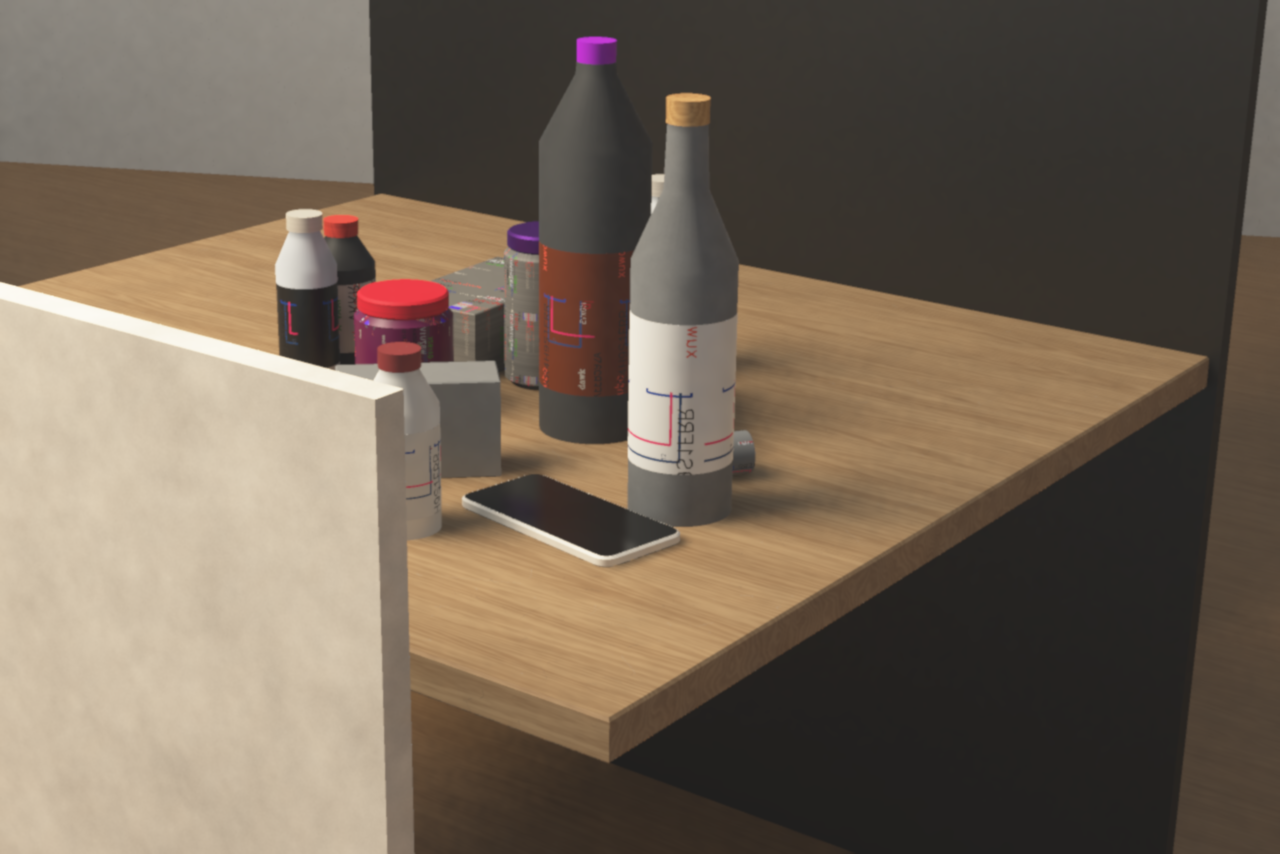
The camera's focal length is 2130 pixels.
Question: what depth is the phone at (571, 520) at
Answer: I'd say 1.51 metres.

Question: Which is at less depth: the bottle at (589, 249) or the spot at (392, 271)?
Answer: The bottle at (589, 249) is nearer the lens.

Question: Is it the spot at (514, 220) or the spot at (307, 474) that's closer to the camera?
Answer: Closer: the spot at (307, 474)

